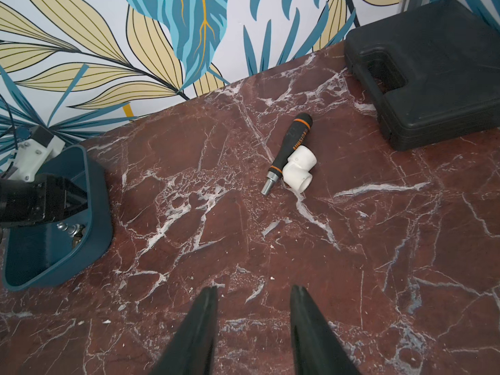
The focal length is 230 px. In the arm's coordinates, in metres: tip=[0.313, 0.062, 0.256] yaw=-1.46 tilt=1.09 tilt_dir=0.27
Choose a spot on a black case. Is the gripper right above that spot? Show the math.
Black case: pixel (455, 71)
Going straight down, the gripper lands at: (305, 324)
Offset right in the picture ≈ 0.250 m
Offset up in the picture ≈ 0.280 m
Picture right, in the arm's axes = (cos(yaw), sin(yaw)) = (cos(-1.46), sin(-1.46)) = (0.111, -0.994)
Picture up, in the arm's axes = (-sin(yaw), cos(yaw)) = (0.994, 0.111)
Move = offset right * picture right + offset up * picture up = 0.250 * (0.111, -0.994) + 0.280 * (0.994, 0.111) = (0.306, -0.217) m
New position = tip + move = (0.313, 0.062) + (0.306, -0.217) = (0.619, -0.155) m
Length of the move = sqrt(0.306^2 + (-0.217)^2) = 0.375 m
Lined up (within 0.02 m)? 0.375 >= 0.02, so no
